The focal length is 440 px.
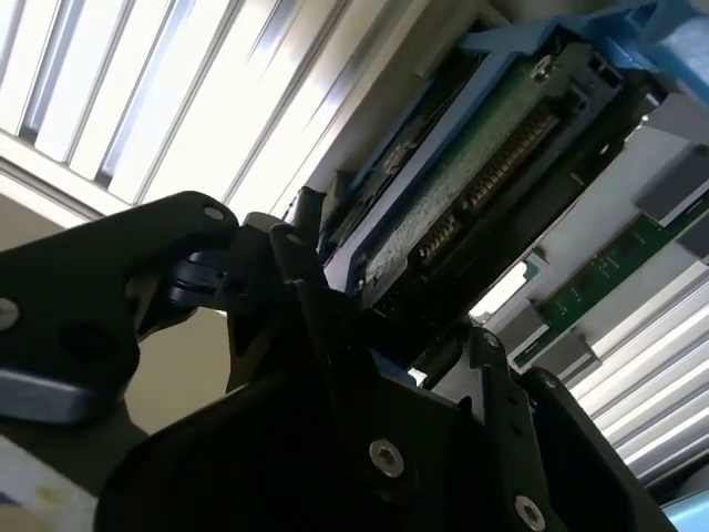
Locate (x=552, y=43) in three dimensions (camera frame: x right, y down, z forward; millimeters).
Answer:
(42, -46, 91)

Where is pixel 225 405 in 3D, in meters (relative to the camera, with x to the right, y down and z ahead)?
(-0.021, 0.023, 0.072)

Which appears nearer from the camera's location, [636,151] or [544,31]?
[544,31]

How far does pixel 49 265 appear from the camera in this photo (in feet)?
0.23

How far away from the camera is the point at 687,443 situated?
33.2 centimetres

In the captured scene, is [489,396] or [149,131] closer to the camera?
[489,396]

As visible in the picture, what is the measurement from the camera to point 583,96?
0.276ft

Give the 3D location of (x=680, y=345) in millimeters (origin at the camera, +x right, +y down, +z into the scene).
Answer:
(214, 54, 283)

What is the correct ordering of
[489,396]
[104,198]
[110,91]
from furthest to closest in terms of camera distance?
[104,198] → [110,91] → [489,396]

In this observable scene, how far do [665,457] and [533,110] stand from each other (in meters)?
0.37

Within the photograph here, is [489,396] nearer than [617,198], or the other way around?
[489,396]

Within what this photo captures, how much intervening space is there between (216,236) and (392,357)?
5.3 cm

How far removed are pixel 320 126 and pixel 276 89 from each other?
27mm

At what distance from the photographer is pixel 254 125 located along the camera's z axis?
0.22m

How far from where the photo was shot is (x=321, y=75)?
20.6 cm

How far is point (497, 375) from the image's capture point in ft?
0.33

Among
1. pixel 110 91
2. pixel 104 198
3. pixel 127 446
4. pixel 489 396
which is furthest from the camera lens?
pixel 104 198

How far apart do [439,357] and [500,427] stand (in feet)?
0.12

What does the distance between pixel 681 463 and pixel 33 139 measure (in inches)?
19.50

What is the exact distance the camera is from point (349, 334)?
0.09 m

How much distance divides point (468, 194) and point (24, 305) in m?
0.09

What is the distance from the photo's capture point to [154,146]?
8.90 inches

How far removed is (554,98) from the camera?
3.40 inches
